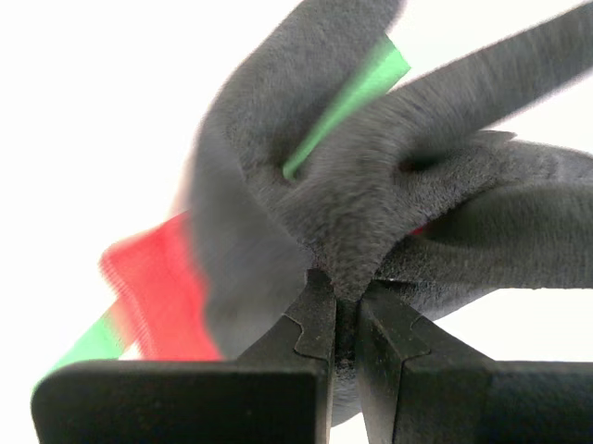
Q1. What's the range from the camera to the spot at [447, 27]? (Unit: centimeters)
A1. About 16.9 cm.

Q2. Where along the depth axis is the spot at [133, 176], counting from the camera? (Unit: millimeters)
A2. About 182 mm.

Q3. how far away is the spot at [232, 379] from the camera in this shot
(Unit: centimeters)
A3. About 3.3 cm.

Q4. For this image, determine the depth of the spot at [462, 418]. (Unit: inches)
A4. About 1.6 in.

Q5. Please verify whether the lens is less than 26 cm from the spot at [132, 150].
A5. Yes.

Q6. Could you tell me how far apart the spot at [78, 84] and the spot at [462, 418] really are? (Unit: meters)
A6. About 0.196 m.

